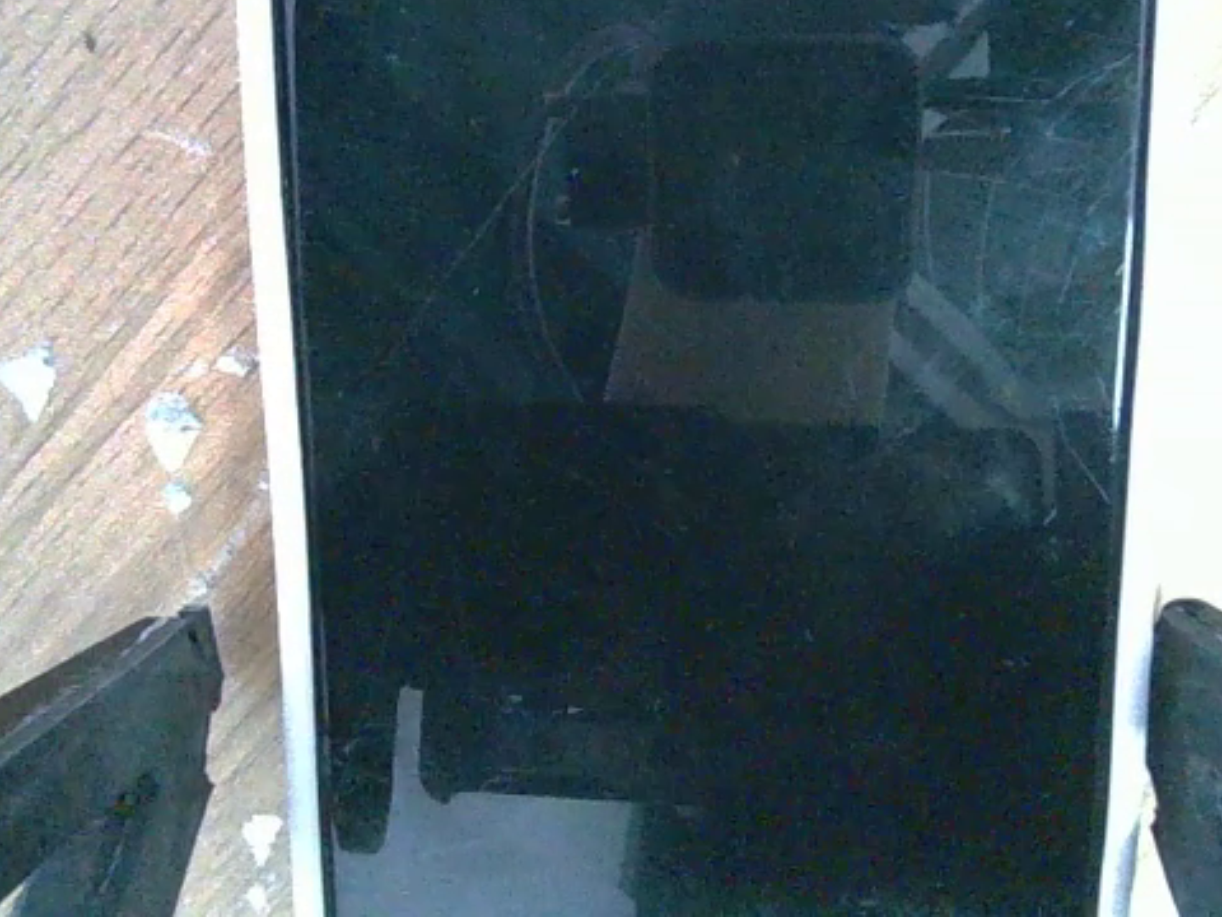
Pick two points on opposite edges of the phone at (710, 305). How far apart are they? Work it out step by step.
Actual size ≈ 7.4 cm
Edge pixels: (258, 305), (1136, 305)
Apparent size = 1136 − 258 = 878 px
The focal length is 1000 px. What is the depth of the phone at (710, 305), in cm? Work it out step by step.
Depth = focal length × actual size / apparent size = 1000 × 7.4 / 878 = 8.4 cm
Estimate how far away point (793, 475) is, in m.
0.084
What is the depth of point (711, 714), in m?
0.088
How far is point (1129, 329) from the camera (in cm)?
8.1
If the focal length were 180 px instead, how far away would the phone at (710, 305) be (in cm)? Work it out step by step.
Depth = focal length × actual size / apparent size = 180 × 7.4 / 878 = 1.5 cm
